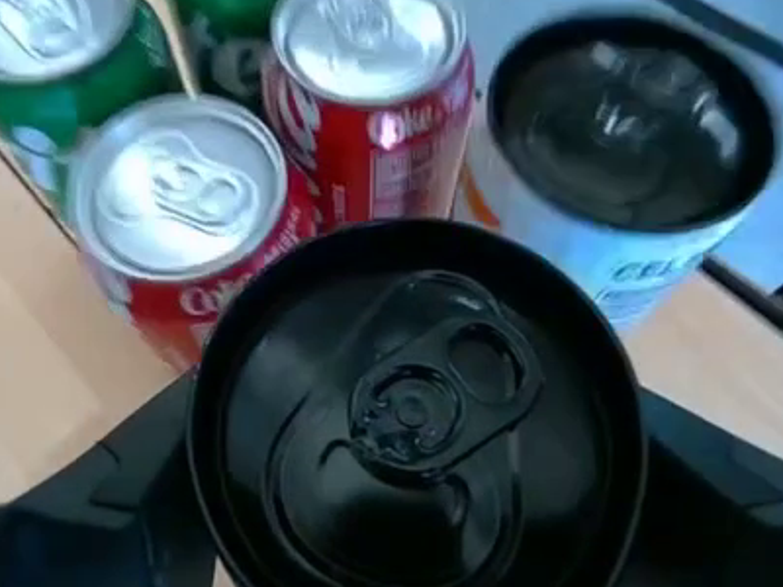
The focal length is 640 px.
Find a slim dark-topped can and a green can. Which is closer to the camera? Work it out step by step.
Slim dark-topped can: at (621, 151), depth ~ 11.9 cm
Green can: at (59, 36), depth ~ 18.3 cm
Comparison: 11.9 < 18.3
Closer: slim dark-topped can
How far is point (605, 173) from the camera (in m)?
0.118
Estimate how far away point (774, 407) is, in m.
0.251
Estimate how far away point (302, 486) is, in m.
0.076
